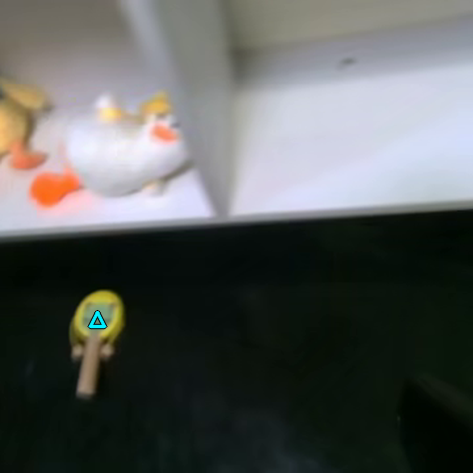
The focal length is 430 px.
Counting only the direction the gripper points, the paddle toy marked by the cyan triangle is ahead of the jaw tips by 27.6 centimeters.
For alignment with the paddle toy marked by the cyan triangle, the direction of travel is left.
